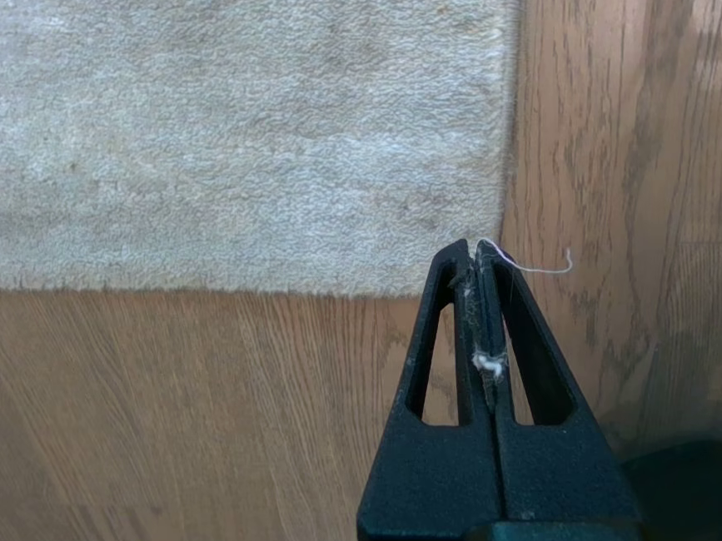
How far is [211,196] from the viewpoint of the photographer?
45.5 centimetres

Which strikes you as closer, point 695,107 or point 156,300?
point 695,107

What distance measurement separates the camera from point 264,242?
46.0 cm

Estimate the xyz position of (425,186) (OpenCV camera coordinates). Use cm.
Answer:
(5.1, -6.4, 41.5)

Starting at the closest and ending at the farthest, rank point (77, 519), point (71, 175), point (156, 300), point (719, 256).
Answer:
1. point (719, 256)
2. point (71, 175)
3. point (156, 300)
4. point (77, 519)

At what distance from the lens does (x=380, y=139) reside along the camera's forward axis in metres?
0.410

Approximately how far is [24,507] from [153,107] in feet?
1.751

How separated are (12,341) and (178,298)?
194mm

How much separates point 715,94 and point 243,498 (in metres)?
0.606

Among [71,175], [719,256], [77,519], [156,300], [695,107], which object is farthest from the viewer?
[77,519]

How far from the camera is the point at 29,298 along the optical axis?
54.9 cm

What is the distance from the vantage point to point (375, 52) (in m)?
0.388

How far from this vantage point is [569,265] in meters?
0.443

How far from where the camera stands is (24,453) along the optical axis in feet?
2.108

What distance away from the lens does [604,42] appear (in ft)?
1.210

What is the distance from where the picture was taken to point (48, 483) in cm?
65.8

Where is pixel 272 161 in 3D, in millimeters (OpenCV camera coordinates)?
(-67, -84, 434)

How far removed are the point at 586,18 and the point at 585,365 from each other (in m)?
0.295

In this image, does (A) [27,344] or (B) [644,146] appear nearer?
(B) [644,146]

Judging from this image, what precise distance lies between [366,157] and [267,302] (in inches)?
6.64

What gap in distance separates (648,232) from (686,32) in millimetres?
151

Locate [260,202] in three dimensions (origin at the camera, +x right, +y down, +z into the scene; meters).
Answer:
(-0.079, -0.054, 0.449)

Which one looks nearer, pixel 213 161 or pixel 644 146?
pixel 644 146
